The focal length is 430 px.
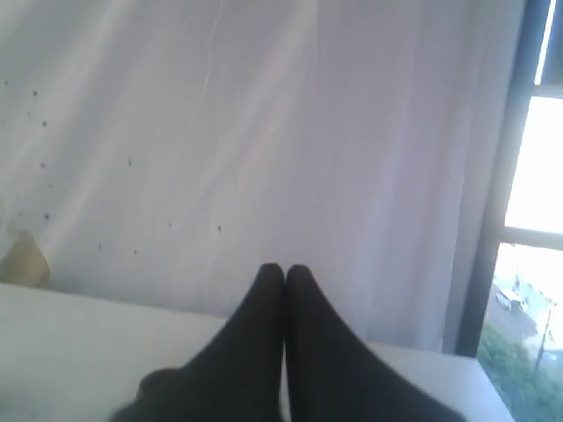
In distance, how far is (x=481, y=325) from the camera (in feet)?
2.706

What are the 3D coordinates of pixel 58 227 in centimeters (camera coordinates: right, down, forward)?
(-44.1, 6.9, 87.0)

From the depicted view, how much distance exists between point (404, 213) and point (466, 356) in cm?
31.3

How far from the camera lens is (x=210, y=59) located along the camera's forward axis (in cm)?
78.5

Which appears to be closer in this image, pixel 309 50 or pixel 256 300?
pixel 256 300

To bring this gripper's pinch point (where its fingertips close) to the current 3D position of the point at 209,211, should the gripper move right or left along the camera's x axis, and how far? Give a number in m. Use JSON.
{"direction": "left", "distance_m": 0.136}

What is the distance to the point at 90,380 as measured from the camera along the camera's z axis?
1.942 ft

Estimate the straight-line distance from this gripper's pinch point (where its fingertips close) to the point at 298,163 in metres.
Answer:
0.678

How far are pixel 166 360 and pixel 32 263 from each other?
41.7 cm

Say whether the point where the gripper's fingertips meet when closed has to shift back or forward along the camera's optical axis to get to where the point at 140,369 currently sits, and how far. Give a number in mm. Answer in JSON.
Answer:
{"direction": "forward", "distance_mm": 510}

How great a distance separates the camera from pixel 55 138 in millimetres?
842

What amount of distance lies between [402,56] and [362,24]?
0.287 ft

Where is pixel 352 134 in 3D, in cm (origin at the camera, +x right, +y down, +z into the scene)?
(12.8, -10.3, 77.2)

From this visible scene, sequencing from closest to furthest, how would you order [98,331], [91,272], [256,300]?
[256,300] → [98,331] → [91,272]

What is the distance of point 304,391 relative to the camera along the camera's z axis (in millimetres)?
63

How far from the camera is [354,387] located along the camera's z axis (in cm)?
6.4

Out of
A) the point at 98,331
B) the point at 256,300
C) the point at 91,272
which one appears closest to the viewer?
the point at 256,300

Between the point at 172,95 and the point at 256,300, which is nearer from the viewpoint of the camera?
the point at 256,300

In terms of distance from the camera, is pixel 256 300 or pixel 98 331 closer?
pixel 256 300

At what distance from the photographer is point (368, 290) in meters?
0.814

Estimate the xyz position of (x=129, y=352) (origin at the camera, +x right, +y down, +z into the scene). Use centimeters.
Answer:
(-23.1, 24.5, 67.2)

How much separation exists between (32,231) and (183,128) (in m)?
0.380

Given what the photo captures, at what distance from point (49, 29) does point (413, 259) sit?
0.793m

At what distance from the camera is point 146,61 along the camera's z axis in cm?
80.0

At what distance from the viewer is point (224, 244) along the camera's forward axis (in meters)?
0.835

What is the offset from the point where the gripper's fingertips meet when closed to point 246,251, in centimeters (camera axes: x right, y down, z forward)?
(-6.6, 8.0, 71.1)

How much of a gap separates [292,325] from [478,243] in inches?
31.53
